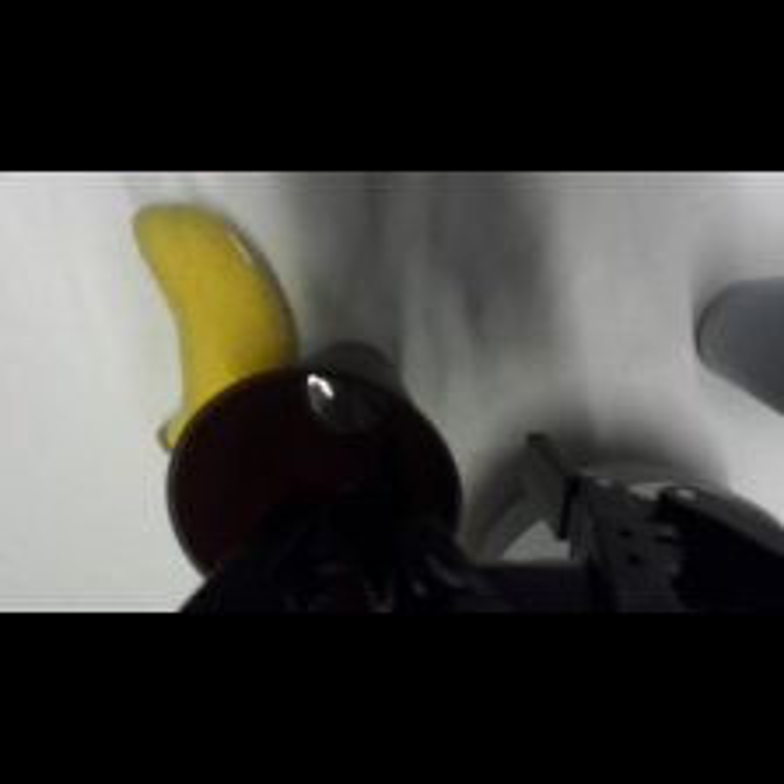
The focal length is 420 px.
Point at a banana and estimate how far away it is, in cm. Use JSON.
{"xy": [236, 323], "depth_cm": 20.8}
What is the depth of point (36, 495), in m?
0.29
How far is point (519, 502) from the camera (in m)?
0.25
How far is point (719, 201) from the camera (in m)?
0.22
